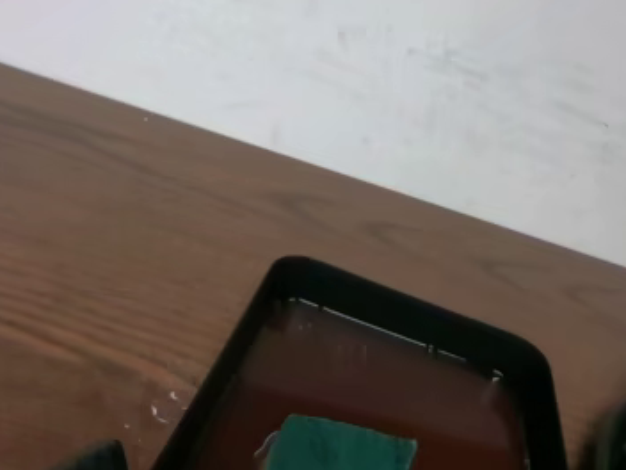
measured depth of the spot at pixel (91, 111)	55.8 cm
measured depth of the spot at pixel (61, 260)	37.3 cm
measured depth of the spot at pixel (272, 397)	31.2 cm
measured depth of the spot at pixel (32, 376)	29.3 cm
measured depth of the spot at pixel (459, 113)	54.8 cm
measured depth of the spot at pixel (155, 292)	37.0 cm
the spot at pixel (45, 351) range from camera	30.9 cm
